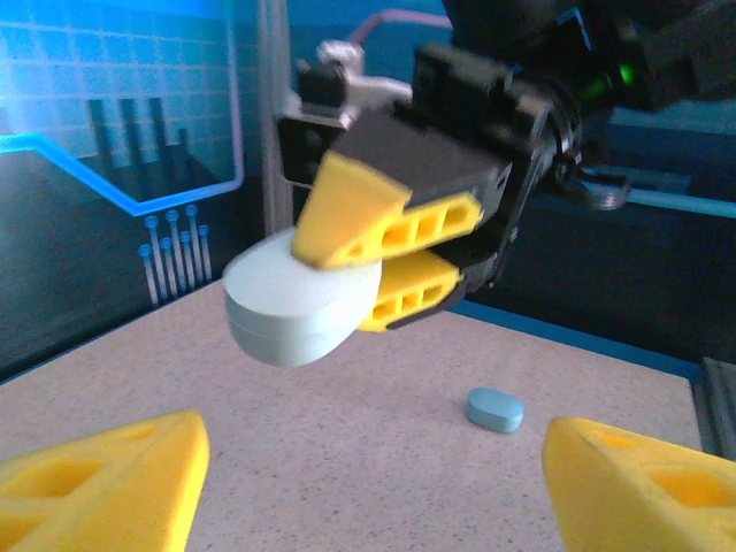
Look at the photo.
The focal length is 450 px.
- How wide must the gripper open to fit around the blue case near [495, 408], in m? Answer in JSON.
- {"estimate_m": 0.060}
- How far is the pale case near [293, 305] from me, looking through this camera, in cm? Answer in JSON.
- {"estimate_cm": 12.9}
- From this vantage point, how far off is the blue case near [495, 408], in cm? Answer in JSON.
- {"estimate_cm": 46.7}
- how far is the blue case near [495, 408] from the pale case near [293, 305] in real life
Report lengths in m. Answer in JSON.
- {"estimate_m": 0.395}
